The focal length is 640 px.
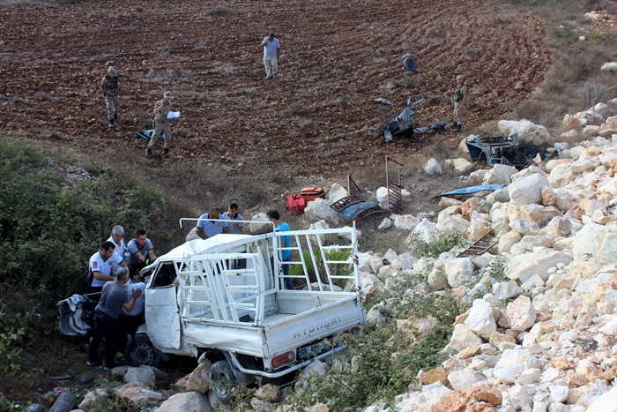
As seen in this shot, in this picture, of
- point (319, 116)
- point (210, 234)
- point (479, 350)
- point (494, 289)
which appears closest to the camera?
point (479, 350)

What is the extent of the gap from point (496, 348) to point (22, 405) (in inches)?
213

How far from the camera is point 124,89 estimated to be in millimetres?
18281

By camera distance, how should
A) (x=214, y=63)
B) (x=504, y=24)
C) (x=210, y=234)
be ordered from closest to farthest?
1. (x=210, y=234)
2. (x=214, y=63)
3. (x=504, y=24)

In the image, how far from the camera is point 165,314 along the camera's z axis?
8.16 meters

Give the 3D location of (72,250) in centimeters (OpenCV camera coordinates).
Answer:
(-370, 69, 998)

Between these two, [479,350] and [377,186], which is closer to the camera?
[479,350]

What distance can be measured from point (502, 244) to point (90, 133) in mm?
10297

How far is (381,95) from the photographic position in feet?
64.1

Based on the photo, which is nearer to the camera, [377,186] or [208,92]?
[377,186]

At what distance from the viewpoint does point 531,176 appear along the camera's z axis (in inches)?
416

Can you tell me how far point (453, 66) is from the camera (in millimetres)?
21656

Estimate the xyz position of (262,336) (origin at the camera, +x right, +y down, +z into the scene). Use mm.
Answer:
(-492, 1388, 6762)

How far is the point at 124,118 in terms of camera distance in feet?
53.1

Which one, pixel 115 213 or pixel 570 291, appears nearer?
pixel 570 291

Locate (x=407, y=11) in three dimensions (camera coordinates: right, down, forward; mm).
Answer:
(4348, -8503, 27859)

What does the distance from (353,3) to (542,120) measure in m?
14.2

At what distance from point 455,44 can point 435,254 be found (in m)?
15.5

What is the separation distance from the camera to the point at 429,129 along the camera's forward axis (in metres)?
17.2

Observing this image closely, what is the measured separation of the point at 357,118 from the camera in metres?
17.9

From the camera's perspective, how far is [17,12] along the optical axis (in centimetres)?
2467

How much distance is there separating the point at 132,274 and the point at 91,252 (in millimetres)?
1002

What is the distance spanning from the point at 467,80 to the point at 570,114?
415cm
